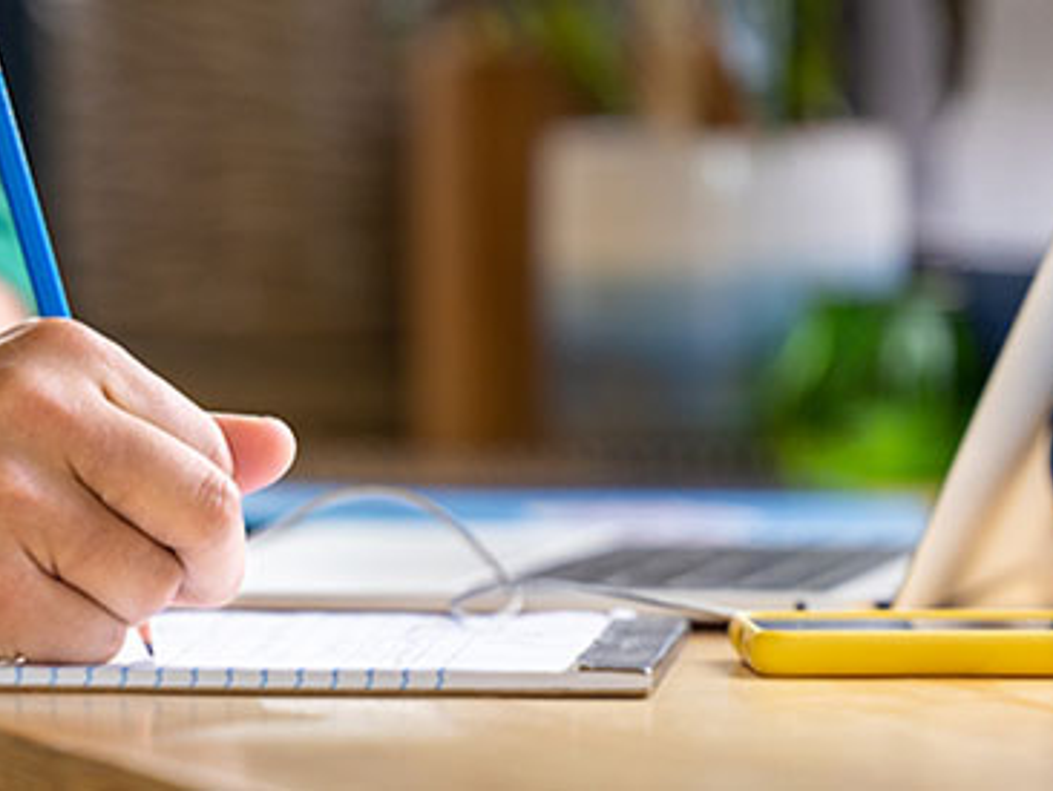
**Question:** Say how far the laptop keyboard at x=723, y=568 is from the yellow smartphone at x=919, y=642.
(1) 244 mm
(2) 137 mm
**Answer:** (1) 244 mm

**Question:** Say how far the spiral notebook at x=179, y=663 is from the surface at x=128, y=490.
(1) 41 mm
(2) 20 mm
(3) 10 mm
(4) 5 mm
**Answer:** (1) 41 mm

**Question:** Say how far the surface at x=122, y=478 is from the surface at x=939, y=568.
(1) 345 mm
(2) 241 mm
**Answer:** (2) 241 mm

**Question:** Is the spiral notebook more in the foreground than the laptop keyboard?
(1) No
(2) Yes
**Answer:** (2) Yes

**Question:** Less than 400 mm between the lens and the surface at x=122, y=478?
(1) Yes
(2) No
**Answer:** (2) No

